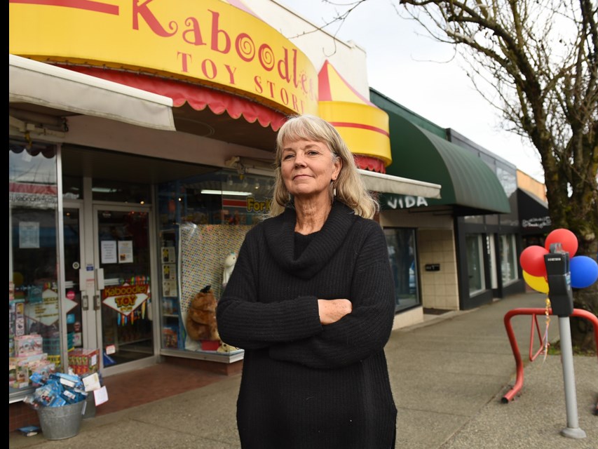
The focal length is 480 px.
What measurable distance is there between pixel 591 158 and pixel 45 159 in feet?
21.2

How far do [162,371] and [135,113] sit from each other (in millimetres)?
3870

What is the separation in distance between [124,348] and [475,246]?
10.7 meters

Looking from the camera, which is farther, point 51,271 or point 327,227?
point 51,271

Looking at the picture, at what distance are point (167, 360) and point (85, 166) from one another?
2.65 meters

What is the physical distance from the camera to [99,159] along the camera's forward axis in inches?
199

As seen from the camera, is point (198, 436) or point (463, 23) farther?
point (463, 23)

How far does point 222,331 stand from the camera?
1646mm

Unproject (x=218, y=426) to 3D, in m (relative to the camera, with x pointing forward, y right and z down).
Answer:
(4.06, -0.67, 1.69)

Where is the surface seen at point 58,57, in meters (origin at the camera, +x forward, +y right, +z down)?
(3.39, -1.67, -1.16)

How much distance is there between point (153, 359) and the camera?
6222mm

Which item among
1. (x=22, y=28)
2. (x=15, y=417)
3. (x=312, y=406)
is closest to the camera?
(x=312, y=406)

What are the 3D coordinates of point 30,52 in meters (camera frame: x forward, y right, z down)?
(3.33, -1.83, -1.17)

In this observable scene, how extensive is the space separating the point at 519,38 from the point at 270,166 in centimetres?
354

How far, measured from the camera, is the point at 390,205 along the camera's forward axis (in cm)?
882

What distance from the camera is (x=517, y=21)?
5983 mm

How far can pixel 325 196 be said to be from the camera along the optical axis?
1.81 m

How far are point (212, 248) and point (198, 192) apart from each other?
0.76 meters

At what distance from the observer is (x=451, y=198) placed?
8.36 metres

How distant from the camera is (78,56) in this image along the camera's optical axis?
343 centimetres

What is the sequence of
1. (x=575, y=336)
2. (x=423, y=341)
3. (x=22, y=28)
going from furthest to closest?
(x=423, y=341) > (x=575, y=336) > (x=22, y=28)

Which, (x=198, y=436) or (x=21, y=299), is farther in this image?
(x=21, y=299)

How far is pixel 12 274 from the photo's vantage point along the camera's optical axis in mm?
4632
